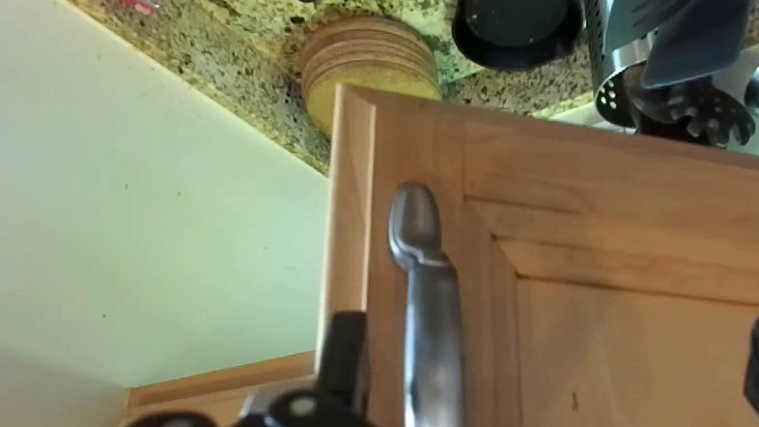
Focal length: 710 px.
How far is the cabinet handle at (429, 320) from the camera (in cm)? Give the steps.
Real size ≈ 1.4 cm
Edge pixels: (404, 323), (461, 318)
Size in the image = √((461 − 404)² + (323 − 318)²) = 57 px
Distance from the camera = focal length × real size ÷ size in the image = 710 × 1.4 ÷ 57 = 17.4 cm
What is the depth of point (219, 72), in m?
0.935
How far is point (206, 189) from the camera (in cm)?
88.2
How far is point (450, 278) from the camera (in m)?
0.178
